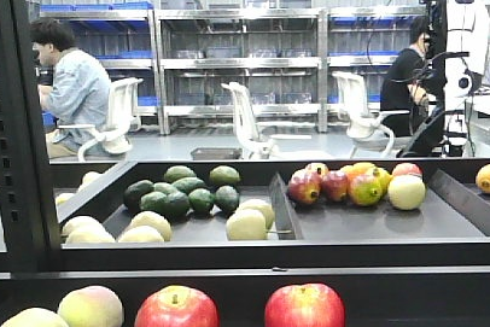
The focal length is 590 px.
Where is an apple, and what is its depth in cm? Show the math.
Position in the image: (178, 320)
Edges: (134, 325), (217, 325)
Size in pixels = 217 − 134 = 83 px
True size ≈ 9.7 cm
Distance = focal length × true size / size in pixels = 590 × 9.7 / 83 = 69.0 cm
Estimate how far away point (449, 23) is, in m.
2.176
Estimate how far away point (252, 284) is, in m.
0.811
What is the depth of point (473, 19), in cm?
214.6
